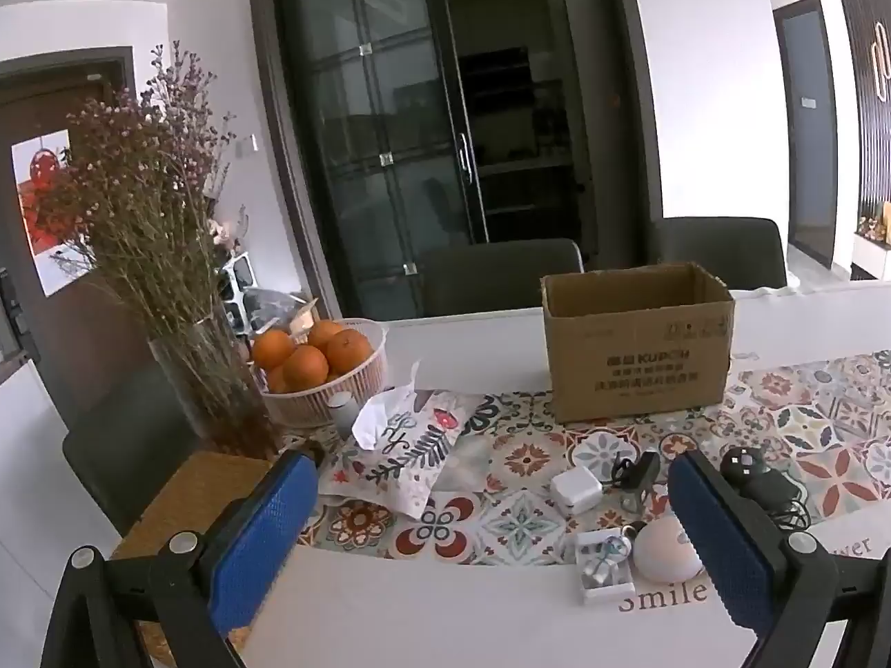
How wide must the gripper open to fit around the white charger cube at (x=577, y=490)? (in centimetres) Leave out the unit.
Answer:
5.3
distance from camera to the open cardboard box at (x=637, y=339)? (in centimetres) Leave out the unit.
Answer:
47.3
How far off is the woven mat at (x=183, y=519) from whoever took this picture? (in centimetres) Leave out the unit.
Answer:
34.0
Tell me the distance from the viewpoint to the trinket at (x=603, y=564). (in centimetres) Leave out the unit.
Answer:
32.8
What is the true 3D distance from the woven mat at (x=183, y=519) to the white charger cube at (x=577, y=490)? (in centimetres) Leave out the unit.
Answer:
43.2
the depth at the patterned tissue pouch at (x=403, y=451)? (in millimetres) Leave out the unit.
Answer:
457
